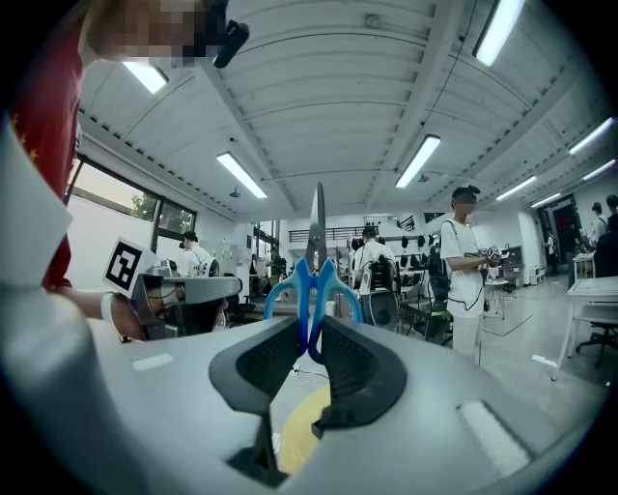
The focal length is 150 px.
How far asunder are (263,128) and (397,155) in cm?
178.2

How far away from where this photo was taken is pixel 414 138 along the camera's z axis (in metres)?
1.46

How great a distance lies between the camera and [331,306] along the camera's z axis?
3.02 m

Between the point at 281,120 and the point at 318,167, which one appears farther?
the point at 318,167

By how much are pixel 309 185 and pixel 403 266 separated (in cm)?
252.4

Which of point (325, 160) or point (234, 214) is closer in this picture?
point (325, 160)

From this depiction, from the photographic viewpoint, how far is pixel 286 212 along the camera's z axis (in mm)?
3856

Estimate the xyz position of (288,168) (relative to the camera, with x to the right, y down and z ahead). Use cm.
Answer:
(-38.1, -125.9, 223.9)

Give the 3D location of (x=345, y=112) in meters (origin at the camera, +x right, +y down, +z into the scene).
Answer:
(0.376, -1.454, 1.254)

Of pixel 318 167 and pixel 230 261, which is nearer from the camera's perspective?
pixel 318 167

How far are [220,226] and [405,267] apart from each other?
4646 millimetres

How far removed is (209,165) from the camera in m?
1.92

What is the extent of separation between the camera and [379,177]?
2.31 metres

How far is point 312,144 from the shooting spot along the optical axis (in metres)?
1.75

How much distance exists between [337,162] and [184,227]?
346.9 centimetres

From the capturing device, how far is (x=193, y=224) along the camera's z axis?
2.88 meters

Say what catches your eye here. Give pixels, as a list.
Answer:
- scissors [314,285]

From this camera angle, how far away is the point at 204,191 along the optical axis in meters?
2.65
